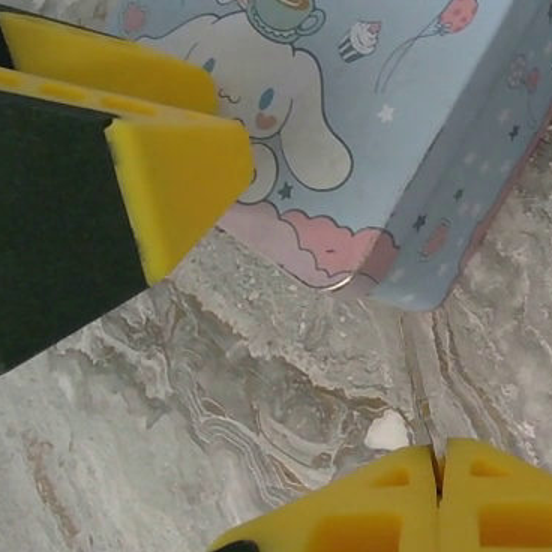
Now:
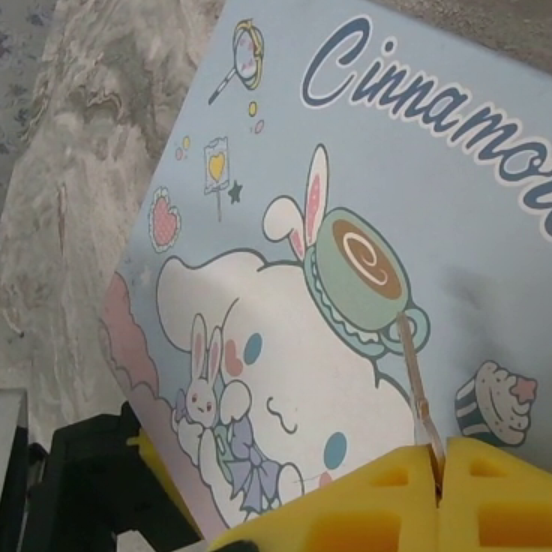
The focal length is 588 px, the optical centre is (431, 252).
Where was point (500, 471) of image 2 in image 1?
on the gripper
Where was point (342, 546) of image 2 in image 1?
on the gripper
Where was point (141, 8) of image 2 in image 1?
out of view
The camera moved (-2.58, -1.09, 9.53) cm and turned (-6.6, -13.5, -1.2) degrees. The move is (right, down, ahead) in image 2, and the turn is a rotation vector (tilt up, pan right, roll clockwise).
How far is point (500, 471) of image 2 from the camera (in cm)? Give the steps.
Same point in image 1: it moves with the camera, so can't triangulate
Estimated depth ≈ 8.0 cm
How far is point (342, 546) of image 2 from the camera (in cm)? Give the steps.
Same point in image 1: it moves with the camera, so can't triangulate
Estimated depth ≈ 7.3 cm
